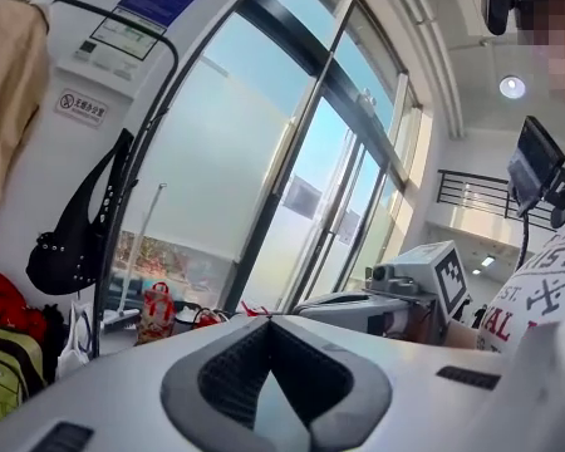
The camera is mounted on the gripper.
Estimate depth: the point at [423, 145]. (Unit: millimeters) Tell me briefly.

The estimated depth of the point at [423, 145] from the camera is 3053 mm.

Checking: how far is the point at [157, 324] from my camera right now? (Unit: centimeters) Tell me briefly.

Along the camera's viewing axis, the point at [157, 324] is 94.3 cm out.

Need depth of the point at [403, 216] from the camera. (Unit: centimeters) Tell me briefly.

Along the camera's viewing axis, the point at [403, 216] is 307.9 cm out.

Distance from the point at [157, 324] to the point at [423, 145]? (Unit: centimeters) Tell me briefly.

Taking depth into account, the point at [423, 145] and the point at [157, 324] are 460.4 cm apart.

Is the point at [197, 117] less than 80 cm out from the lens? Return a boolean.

false

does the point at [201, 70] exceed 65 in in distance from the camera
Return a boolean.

false

